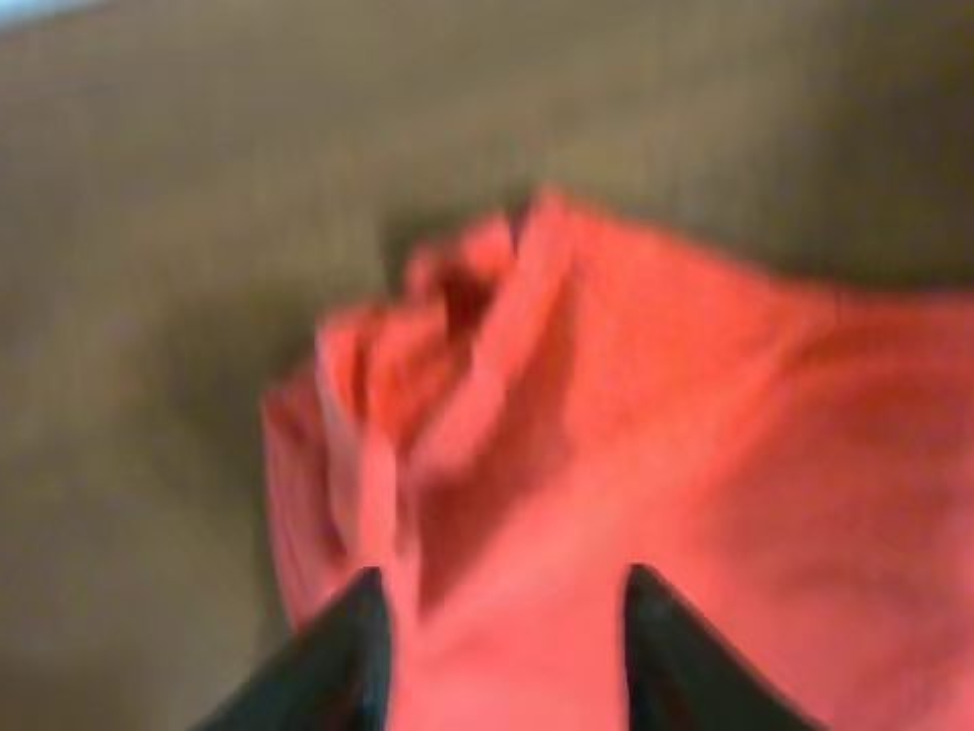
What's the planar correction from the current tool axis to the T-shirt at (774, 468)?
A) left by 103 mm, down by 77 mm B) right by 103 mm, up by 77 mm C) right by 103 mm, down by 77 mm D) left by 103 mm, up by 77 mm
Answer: C
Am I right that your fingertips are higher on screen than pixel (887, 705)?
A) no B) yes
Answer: B
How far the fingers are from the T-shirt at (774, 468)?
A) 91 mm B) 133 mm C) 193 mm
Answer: C
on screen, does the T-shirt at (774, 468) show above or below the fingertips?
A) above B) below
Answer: A
